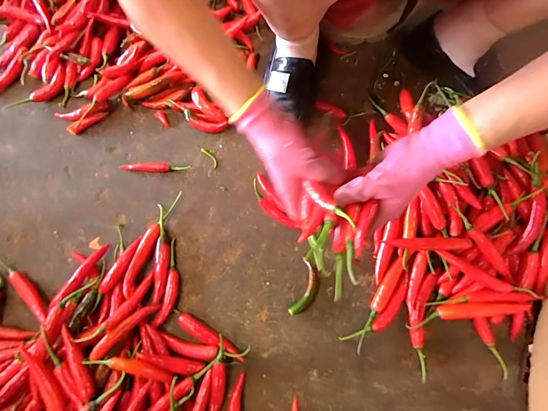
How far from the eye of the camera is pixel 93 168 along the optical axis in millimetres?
561

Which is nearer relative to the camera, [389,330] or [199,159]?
[389,330]

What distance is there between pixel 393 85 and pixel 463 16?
0.141 m

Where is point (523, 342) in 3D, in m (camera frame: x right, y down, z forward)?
(0.385, 0.211, 0.489)

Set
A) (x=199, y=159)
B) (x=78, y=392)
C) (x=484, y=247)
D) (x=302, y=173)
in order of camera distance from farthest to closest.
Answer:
(x=199, y=159), (x=484, y=247), (x=78, y=392), (x=302, y=173)

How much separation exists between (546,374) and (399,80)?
0.503 m

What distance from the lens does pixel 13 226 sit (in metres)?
0.537

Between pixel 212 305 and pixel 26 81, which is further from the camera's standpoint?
pixel 26 81

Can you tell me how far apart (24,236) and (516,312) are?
792 mm

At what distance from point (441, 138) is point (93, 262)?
0.510m

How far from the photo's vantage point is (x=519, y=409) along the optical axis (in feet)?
1.546

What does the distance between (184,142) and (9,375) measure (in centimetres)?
43.3

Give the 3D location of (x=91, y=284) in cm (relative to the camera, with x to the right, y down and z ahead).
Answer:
(-28.2, 12.2, 49.0)

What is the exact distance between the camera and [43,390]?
0.427 meters

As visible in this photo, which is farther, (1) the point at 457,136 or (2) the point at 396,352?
(2) the point at 396,352

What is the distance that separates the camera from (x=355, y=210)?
37.5cm

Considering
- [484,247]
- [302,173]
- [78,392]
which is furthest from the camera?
[484,247]

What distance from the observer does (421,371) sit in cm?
47.0

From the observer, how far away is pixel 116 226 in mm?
535

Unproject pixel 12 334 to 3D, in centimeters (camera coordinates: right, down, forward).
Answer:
(-40.5, 20.0, 49.1)

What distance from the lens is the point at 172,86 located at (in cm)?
57.8

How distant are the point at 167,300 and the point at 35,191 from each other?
312mm

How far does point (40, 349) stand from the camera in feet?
1.453
